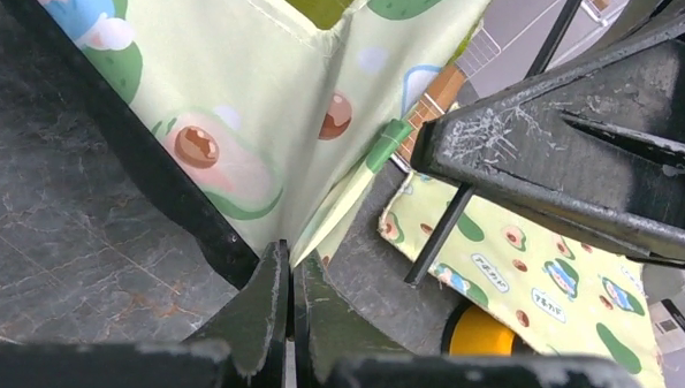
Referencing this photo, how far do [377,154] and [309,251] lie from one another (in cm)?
3.2

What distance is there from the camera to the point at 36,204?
296 mm

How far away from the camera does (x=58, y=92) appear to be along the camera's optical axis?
343 millimetres

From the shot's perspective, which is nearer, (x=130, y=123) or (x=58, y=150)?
(x=130, y=123)

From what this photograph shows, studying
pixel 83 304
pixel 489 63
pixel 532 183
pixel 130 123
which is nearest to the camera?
pixel 532 183

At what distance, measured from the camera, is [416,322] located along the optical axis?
47.0 cm

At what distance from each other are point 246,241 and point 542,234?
54.1cm

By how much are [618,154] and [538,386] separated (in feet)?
0.382

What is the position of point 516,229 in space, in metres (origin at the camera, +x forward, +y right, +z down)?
(0.594, 0.199, 0.041)

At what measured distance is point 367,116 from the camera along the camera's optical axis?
0.138 meters

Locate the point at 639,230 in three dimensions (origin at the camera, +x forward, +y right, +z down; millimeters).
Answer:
(130, 74, 9)

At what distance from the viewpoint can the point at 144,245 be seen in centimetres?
33.1

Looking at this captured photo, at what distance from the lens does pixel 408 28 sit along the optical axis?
0.142 m

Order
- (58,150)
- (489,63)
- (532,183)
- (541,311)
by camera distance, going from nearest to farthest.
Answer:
(532,183) < (58,150) < (541,311) < (489,63)

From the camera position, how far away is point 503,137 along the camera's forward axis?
12.5 cm

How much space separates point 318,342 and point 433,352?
16.32 inches

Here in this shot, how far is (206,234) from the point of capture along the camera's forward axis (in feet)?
0.495

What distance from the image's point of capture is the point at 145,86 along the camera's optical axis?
143 millimetres

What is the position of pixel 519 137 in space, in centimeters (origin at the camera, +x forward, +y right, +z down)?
(12.6, 4.3, -1.4)

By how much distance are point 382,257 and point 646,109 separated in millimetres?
360

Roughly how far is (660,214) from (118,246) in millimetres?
296

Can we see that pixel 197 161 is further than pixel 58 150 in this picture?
No

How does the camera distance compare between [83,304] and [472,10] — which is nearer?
[472,10]
